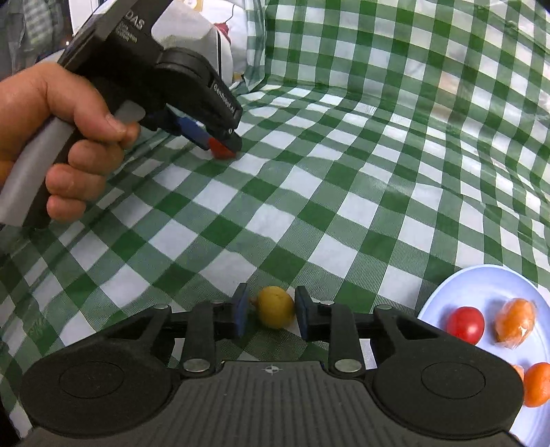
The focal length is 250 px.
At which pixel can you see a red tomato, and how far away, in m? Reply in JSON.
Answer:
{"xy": [465, 325], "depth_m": 0.127}

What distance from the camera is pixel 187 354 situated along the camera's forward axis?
61 mm

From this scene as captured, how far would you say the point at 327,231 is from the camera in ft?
0.701

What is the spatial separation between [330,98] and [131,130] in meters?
0.352

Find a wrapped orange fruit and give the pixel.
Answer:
(515, 325)

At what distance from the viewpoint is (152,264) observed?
0.617 ft

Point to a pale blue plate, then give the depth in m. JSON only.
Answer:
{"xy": [481, 285], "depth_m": 0.156}

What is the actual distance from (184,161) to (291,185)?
12.6 centimetres

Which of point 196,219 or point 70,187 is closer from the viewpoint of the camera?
point 70,187

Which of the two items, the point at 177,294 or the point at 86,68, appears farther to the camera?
the point at 177,294

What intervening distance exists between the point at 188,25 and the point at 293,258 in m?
0.360

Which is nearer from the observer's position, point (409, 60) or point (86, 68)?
point (86, 68)

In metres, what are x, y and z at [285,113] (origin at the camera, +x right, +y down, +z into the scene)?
(0.020, -0.170, 0.349)

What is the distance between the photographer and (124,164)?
0.903 feet

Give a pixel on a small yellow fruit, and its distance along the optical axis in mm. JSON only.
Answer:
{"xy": [276, 306], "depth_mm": 132}

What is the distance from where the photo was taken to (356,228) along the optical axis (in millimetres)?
215

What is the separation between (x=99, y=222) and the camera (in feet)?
0.705

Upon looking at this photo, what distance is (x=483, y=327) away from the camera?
0.404 feet

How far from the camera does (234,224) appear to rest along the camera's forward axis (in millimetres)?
216

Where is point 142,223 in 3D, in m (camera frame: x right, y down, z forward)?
(-0.118, -0.006, 0.215)

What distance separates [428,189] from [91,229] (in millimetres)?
351
